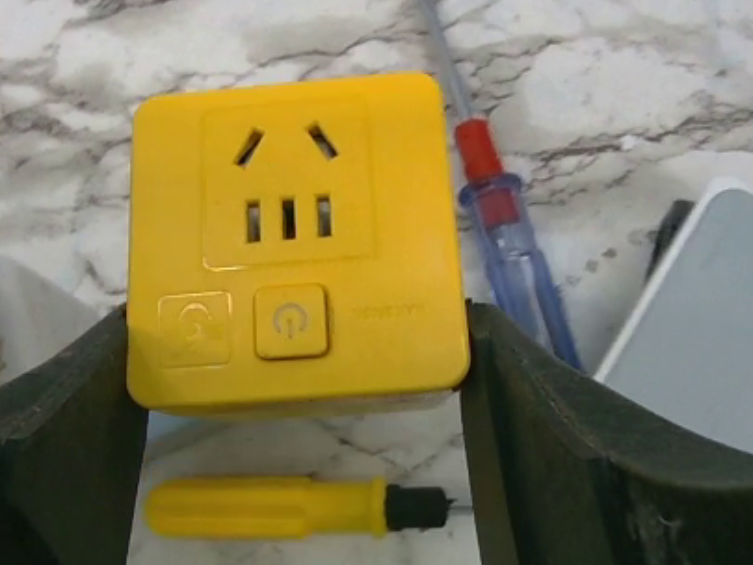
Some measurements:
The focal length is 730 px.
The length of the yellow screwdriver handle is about 7.9 cm.
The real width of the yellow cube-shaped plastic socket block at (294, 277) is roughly 5.7 cm.
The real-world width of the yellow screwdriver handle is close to 1.8 cm.
